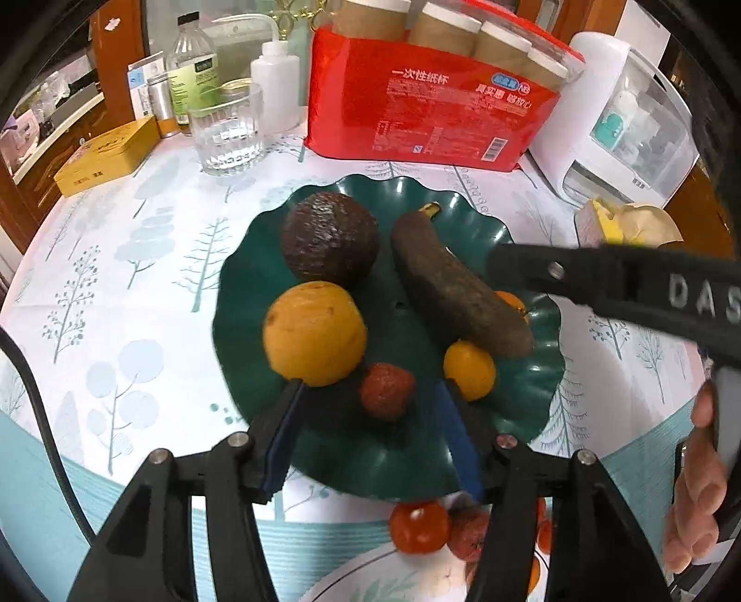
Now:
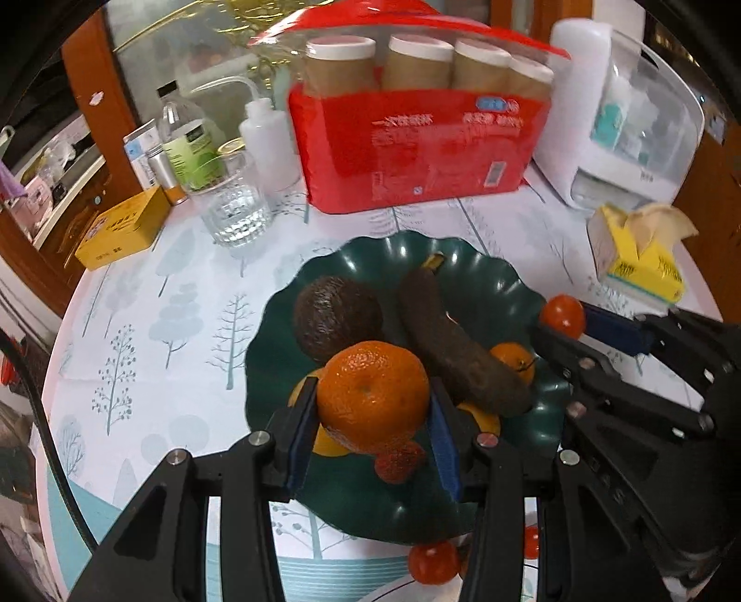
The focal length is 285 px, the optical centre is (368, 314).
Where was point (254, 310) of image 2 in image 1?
[233, 234]
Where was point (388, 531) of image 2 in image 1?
[367, 485]
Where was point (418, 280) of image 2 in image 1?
[415, 219]
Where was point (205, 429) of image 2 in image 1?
[161, 355]
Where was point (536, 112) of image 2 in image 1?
[544, 101]
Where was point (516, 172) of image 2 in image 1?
[514, 154]
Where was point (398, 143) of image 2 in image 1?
[411, 97]
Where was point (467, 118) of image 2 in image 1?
[480, 89]
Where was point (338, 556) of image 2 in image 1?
[306, 518]
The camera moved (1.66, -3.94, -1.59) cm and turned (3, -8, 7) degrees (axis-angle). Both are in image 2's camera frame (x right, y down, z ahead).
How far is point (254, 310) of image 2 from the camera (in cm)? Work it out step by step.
Same point in image 1: (233, 234)
Lens distortion: too large to triangulate
Estimated depth: about 24.4 cm
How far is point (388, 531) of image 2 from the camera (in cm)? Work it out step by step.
Same point in image 1: (367, 485)
Lens distortion: too large to triangulate
Estimated depth: about 13.3 cm
